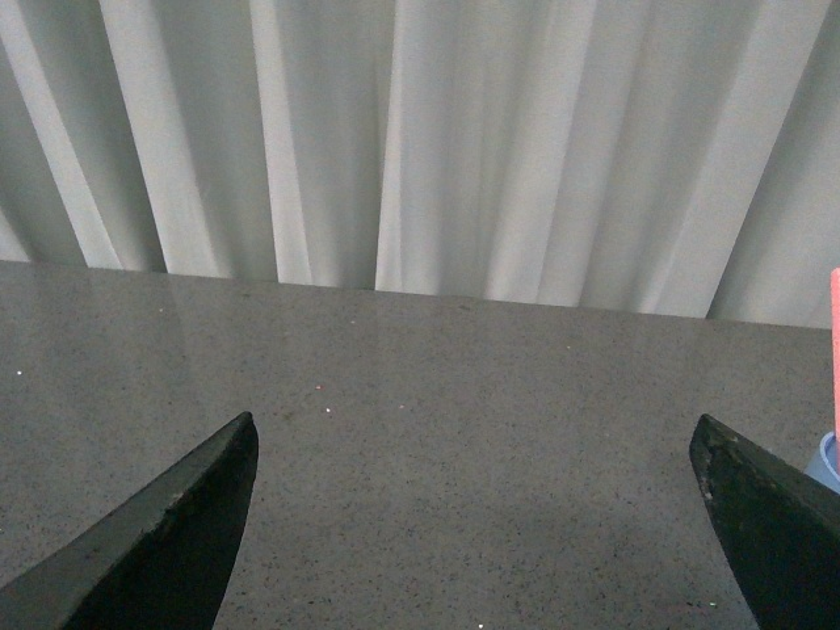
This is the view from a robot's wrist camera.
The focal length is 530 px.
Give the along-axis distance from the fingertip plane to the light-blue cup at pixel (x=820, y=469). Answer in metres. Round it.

0.16 metres.

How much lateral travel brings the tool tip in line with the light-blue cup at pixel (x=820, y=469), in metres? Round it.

Right by 0.24 metres.

